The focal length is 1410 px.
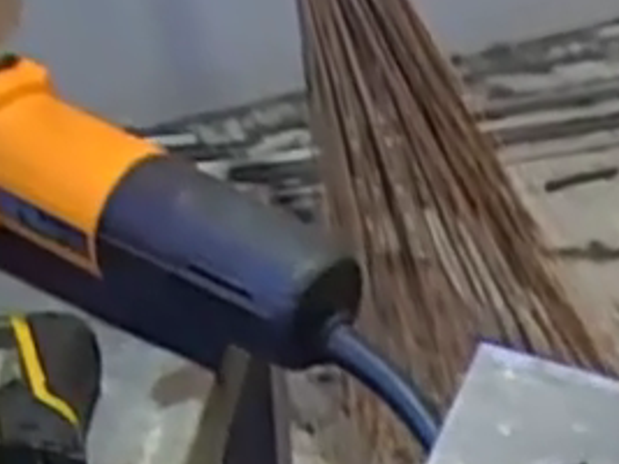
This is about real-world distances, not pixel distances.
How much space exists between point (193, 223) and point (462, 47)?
1.373 metres

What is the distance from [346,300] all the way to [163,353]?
0.279 ft

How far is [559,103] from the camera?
1811mm

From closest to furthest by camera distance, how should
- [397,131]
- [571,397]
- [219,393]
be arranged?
[571,397]
[219,393]
[397,131]

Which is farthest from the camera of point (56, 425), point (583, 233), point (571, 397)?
point (583, 233)

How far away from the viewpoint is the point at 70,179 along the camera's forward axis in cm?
59.5

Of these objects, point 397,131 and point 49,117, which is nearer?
point 49,117

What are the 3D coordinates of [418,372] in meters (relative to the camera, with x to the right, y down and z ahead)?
(0.107, 0.138, 1.378)

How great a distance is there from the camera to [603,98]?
182.4cm

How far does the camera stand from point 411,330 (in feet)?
4.473

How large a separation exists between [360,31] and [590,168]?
54.0cm

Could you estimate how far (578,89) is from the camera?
185.3cm

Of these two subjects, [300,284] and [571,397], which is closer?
[571,397]

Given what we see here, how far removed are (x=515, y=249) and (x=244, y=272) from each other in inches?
30.88

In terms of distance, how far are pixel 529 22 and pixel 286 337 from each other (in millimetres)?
1426

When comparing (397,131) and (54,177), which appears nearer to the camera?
(54,177)

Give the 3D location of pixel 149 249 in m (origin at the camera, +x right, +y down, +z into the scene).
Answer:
(-0.065, 0.007, 0.579)

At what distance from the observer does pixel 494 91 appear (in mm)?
1850

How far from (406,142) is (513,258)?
0.149 m

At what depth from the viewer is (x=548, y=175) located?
1664mm

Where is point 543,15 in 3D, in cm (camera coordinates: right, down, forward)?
(31.5, -29.2, 188.2)

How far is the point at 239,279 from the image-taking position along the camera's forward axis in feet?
1.802

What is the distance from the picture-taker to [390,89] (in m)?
1.243
